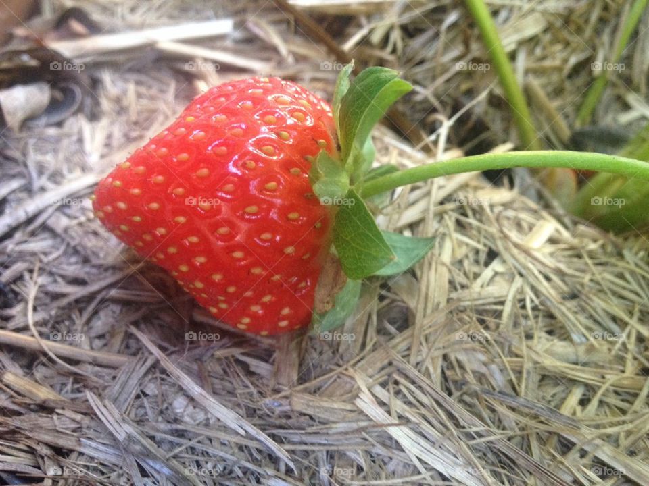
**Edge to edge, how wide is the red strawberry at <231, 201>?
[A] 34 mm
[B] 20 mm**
[A] 34 mm

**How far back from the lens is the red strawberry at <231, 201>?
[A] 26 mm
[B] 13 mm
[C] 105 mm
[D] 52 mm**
[C] 105 mm

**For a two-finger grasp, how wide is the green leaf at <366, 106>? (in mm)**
6 mm

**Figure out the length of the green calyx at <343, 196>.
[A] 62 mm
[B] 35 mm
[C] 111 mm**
[B] 35 mm

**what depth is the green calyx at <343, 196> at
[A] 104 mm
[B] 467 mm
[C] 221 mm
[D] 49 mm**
[A] 104 mm

